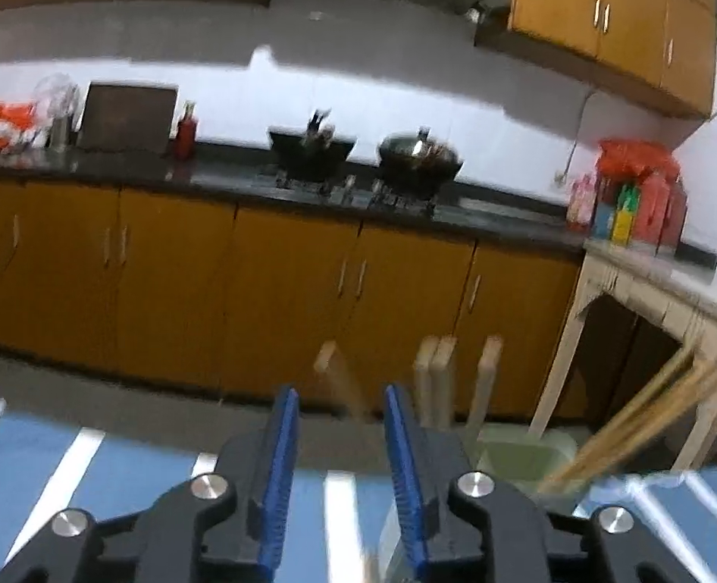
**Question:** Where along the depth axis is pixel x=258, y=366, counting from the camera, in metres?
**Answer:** approximately 1.54 meters

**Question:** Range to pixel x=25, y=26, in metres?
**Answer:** approximately 1.50 meters

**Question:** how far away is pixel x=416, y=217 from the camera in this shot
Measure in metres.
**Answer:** approximately 1.43 meters

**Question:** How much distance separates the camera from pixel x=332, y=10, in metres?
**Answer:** approximately 1.69 meters

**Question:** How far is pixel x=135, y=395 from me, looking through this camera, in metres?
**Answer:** approximately 1.50 meters

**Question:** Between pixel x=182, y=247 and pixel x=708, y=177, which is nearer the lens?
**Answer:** pixel x=182, y=247

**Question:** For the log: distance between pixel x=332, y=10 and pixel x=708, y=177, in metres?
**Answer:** approximately 1.85 meters

